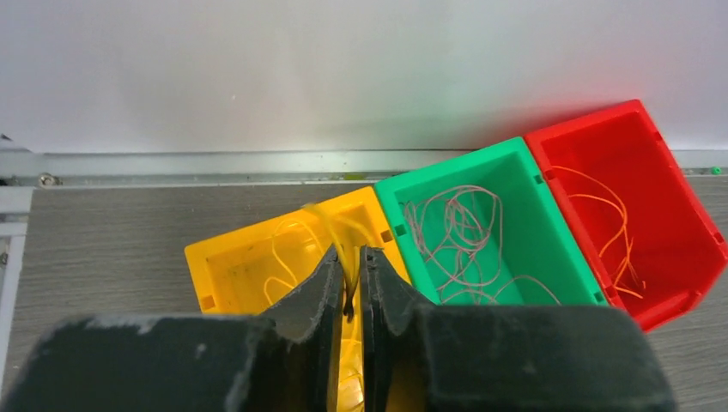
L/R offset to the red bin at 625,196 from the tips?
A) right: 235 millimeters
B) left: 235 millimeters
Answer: A
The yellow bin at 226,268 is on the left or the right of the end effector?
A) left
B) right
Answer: A
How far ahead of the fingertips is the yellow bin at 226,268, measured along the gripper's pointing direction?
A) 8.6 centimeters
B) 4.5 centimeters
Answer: B
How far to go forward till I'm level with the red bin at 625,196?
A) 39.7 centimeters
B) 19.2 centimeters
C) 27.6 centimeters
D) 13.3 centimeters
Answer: D
